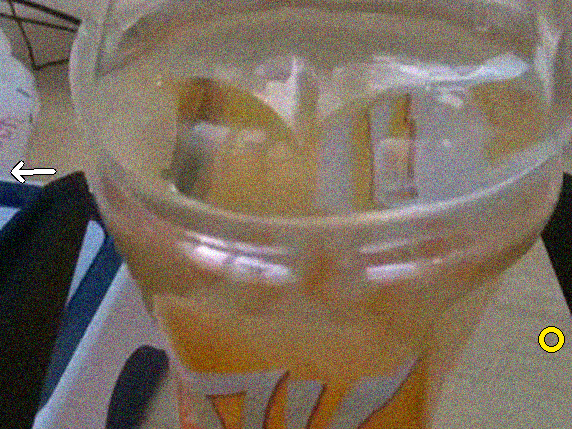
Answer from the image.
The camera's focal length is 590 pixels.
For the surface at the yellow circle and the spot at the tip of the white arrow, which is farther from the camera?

the spot at the tip of the white arrow

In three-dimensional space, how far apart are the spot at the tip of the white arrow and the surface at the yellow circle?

approx. 298 mm

